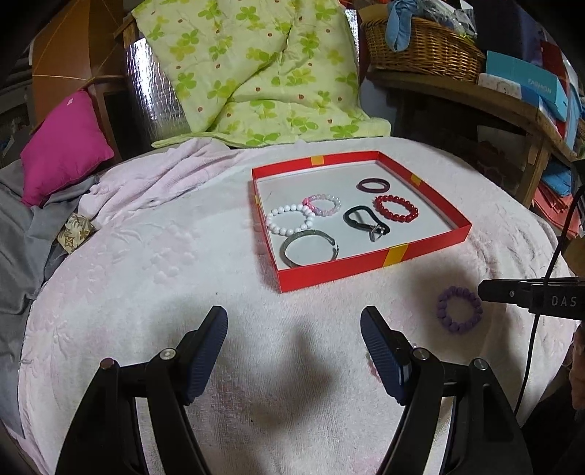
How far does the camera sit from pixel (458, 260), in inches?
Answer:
8.9 inches.
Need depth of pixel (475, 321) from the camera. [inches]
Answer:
6.3 inches.
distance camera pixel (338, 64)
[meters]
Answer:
0.680 meters.
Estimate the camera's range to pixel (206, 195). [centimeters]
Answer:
41.2 centimeters.
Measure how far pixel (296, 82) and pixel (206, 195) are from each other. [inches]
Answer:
25.0 inches.
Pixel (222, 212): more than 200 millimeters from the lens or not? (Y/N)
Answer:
Y.
